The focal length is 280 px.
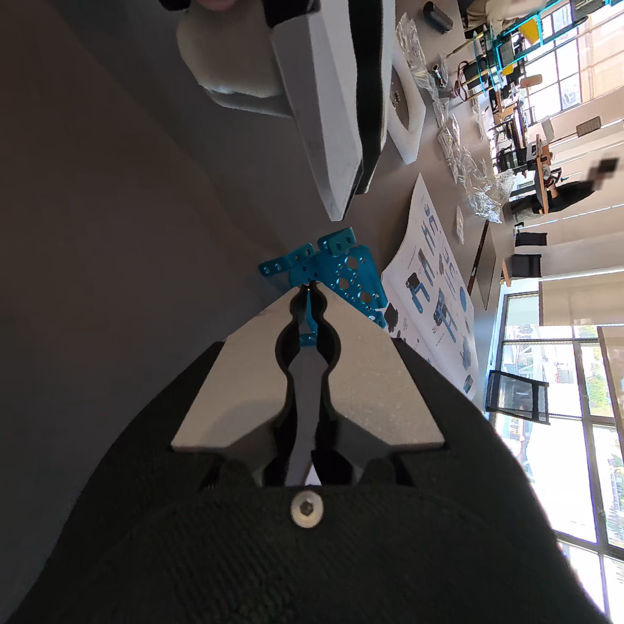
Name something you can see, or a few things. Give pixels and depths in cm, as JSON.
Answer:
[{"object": "bracket", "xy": [339, 277], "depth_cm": 15.7}]

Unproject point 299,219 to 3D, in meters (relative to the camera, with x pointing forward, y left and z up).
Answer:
(0.201, 0.009, 0.066)

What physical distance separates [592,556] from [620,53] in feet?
24.255

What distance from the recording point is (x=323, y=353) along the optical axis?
11.0 cm

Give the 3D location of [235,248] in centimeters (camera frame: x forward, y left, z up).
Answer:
(15.9, 4.3, 3.6)

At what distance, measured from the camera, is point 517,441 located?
322.0 centimetres

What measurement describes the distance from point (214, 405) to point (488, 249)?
2.609 feet

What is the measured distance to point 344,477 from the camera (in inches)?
7.98

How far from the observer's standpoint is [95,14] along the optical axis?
0.119 meters

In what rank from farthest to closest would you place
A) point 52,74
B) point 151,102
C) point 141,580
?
1. point 151,102
2. point 52,74
3. point 141,580

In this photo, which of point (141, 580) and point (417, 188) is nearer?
point (141, 580)

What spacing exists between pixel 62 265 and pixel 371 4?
147 millimetres

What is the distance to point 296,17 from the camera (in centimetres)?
7.1

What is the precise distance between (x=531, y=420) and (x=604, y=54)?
6722mm

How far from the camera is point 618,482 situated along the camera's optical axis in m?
2.538

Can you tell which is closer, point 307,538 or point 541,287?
point 307,538

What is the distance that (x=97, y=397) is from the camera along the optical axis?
0.353 feet

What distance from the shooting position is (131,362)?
11.7cm
